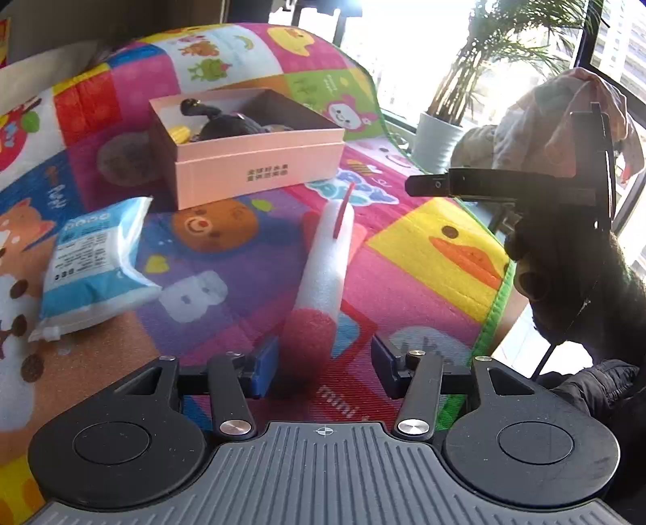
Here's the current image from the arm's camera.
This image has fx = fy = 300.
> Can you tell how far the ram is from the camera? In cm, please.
I can't see the ram here.
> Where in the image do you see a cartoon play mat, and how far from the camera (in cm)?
404,267, 26.6 cm
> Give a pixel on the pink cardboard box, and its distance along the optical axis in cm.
259,170, 29.3 cm
